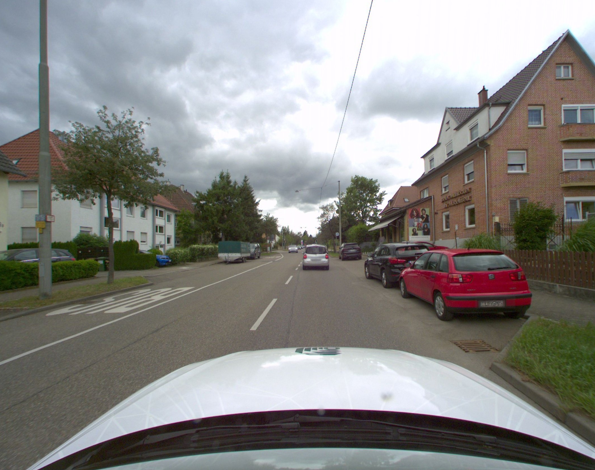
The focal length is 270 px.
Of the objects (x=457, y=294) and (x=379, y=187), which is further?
(x=379, y=187)

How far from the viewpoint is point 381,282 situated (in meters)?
10.8

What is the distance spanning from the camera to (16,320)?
21.6 ft

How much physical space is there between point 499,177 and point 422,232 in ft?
29.5

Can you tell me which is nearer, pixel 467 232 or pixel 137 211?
pixel 467 232

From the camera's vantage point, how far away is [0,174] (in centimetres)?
1521

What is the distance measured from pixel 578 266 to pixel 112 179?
586 inches

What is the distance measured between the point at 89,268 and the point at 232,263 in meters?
12.3

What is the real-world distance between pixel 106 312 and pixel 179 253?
17.0 m

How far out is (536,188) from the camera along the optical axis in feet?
54.4

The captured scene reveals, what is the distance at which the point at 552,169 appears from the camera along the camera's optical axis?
16.6 metres

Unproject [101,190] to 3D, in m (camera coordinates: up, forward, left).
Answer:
(1.73, 11.43, 7.76)

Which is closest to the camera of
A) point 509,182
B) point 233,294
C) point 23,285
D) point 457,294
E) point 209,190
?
point 457,294

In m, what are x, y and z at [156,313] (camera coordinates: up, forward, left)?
(-1.78, 6.39, 3.20)

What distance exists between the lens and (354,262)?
22321 mm

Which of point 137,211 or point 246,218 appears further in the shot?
point 246,218

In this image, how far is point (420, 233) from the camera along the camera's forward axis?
2503 centimetres

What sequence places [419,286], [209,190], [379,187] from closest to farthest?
[419,286]
[209,190]
[379,187]

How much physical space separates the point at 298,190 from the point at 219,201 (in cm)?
1315

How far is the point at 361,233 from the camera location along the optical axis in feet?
118

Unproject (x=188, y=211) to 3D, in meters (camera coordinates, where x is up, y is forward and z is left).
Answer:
(3.51, 43.00, 16.63)

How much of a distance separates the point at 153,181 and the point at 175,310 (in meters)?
8.62

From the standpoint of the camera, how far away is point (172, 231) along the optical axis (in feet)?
122
